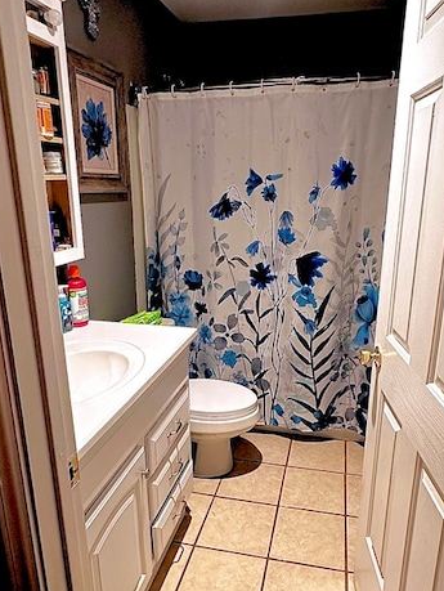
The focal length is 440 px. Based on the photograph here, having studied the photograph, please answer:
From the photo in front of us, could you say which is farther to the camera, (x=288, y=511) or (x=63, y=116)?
(x=288, y=511)

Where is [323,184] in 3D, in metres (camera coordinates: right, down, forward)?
(0.52, -0.56, 2.23)

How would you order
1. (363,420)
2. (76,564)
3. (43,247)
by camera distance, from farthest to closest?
(363,420) > (76,564) > (43,247)

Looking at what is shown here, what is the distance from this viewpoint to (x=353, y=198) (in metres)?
2.21

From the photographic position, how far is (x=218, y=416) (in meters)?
1.99

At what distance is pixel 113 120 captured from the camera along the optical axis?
6.91 ft

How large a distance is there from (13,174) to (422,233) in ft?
2.79

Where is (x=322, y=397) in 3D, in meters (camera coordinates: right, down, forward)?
(0.56, 0.56, 2.42)

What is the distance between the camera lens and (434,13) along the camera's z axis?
0.99m

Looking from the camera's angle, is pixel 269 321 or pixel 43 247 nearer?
pixel 43 247

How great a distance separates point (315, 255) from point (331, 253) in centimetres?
8

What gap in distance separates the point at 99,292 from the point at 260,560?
1310 mm

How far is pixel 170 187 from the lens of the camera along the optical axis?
2.43 m

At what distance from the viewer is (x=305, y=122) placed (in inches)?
86.8

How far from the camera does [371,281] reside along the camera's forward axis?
7.39 ft

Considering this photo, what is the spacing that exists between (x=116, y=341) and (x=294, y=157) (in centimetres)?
130

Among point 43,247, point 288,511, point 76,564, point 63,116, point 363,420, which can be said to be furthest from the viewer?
point 363,420

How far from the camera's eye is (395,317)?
3.93 ft

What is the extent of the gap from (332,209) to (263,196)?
0.36 metres

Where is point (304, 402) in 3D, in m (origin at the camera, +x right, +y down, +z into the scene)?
(0.47, 0.60, 2.44)

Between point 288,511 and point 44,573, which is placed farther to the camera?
point 288,511

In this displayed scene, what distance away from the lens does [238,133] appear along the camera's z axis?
7.56 ft

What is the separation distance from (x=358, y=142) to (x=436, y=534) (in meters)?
1.80
